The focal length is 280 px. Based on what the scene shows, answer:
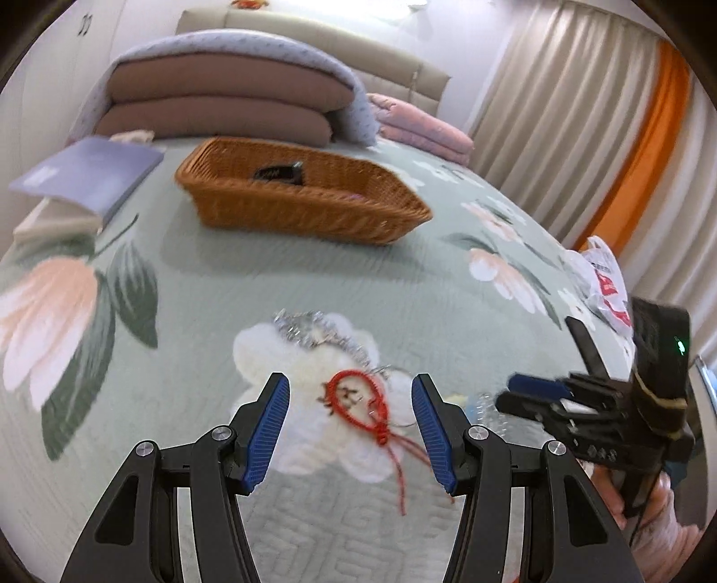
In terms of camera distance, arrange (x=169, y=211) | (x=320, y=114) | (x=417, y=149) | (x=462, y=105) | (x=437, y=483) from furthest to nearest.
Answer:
(x=462, y=105) > (x=417, y=149) > (x=320, y=114) > (x=169, y=211) > (x=437, y=483)

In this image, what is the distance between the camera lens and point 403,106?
42.67 inches

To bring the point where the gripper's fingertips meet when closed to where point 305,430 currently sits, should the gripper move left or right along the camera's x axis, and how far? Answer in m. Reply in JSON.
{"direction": "left", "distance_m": 0.029}

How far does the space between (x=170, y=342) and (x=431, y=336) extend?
0.219m

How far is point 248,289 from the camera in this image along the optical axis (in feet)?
0.715

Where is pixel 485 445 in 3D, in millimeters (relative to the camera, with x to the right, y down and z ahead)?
(40, 41, 68)

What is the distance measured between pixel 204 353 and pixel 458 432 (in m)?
0.160

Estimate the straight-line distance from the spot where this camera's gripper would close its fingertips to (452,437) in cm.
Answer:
6.4

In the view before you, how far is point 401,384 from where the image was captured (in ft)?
0.668

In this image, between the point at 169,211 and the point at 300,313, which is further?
the point at 169,211

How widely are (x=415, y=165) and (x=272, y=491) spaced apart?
0.970 metres

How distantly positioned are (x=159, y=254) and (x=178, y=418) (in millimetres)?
159

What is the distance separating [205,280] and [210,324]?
48 millimetres

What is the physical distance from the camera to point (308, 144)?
613 millimetres

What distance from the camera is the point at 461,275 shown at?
1.173 ft

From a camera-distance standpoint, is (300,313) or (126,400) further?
(300,313)

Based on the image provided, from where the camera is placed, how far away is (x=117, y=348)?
138mm

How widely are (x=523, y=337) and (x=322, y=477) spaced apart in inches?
11.71

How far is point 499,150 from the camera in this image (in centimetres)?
168.0

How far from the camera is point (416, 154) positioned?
3.568 ft

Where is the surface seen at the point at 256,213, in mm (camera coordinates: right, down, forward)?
(-95, -92, 249)

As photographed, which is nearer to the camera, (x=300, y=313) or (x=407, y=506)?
(x=407, y=506)

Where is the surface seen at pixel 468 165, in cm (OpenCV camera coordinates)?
(97.7, -119.4, 197.6)

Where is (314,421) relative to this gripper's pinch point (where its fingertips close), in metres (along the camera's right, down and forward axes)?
(-0.024, 0.036, 0.030)

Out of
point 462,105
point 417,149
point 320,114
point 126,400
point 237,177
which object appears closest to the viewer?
point 126,400

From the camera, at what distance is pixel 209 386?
0.152 meters

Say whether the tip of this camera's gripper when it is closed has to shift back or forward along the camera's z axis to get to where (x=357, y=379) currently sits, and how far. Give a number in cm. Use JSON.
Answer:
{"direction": "forward", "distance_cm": 6.2}
